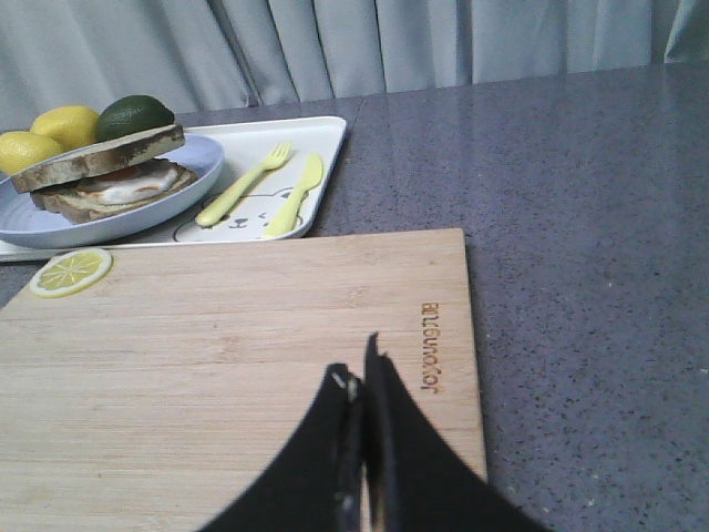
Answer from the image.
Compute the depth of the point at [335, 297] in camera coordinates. 0.350 metres
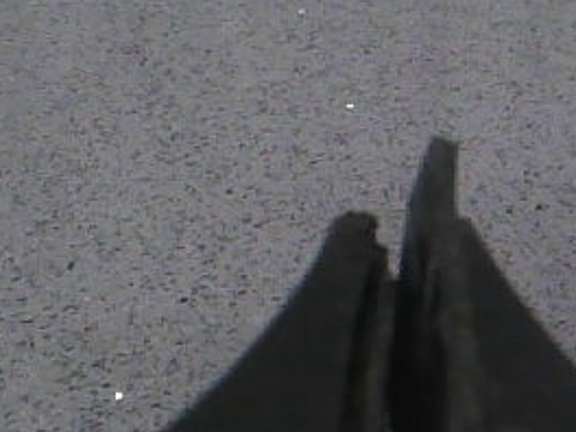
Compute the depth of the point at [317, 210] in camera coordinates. 0.440 metres
